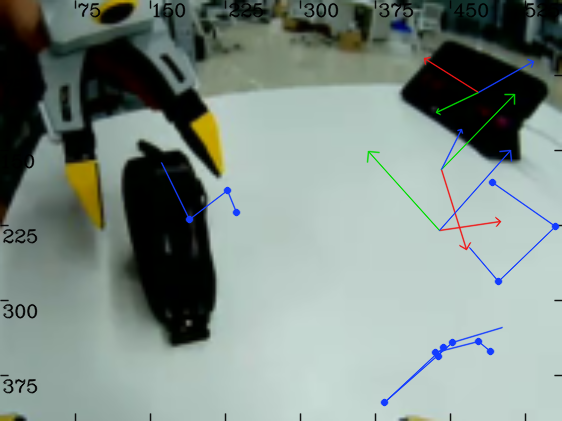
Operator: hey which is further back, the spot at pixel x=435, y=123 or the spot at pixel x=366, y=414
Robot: the spot at pixel x=435, y=123
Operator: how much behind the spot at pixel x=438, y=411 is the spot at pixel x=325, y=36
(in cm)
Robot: 387.2 cm, approximately.
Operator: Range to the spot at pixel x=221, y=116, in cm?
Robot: Somewhere near 46.6 cm.
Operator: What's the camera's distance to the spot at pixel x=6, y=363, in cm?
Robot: Somewhere near 16.7 cm.
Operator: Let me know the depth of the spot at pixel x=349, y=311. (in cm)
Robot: Close to 22.4 cm.
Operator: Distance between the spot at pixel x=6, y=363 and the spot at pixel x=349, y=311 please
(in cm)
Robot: 22.5 cm or so.
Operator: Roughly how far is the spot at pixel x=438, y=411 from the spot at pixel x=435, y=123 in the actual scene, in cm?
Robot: Close to 42.2 cm.
